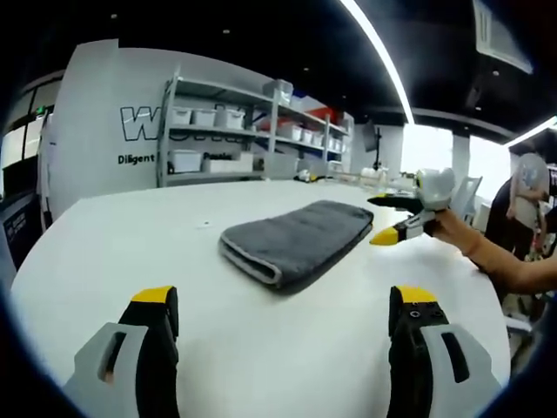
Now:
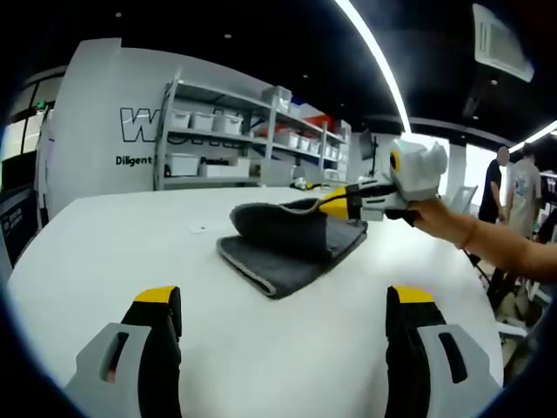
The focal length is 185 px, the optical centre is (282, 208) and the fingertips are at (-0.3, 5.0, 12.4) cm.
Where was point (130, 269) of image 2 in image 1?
[133, 267]
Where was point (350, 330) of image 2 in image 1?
[355, 325]
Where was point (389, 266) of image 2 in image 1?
[395, 260]
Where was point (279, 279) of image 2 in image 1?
[284, 273]
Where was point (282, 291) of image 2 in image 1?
[286, 284]
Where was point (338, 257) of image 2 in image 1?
[344, 249]
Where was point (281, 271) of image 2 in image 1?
[285, 264]
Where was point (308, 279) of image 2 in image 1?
[313, 272]
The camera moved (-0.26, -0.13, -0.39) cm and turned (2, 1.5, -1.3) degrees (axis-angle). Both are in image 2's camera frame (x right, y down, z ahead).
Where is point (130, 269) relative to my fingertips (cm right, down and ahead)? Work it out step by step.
Match in image 1: (133, 267)
Lens distortion: too large to triangulate
Depth ≈ 18.9 cm
Right of the camera ≈ -21.9 cm
Down from the camera ≈ 8.7 cm
Offset = (right, down, depth) - fingertips = (-21.9, 8.7, 18.9) - (-0.3, 5.0, 12.4) = (-21.6, 3.7, 6.5) cm
If I closed now, would that point be between the fingertips? no
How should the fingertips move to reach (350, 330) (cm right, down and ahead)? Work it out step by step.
Match in image 1: (355, 325)
Lens distortion: too large to triangulate
Depth ≈ 15.1 cm
Right of the camera ≈ 7.0 cm
Down from the camera ≈ 12.5 cm
Offset = (right, down, depth) - fingertips = (7.0, 12.5, 15.1) - (-0.3, 5.0, 12.4) = (7.3, 7.5, 2.7) cm
If I closed now, would that point be between the fingertips? no
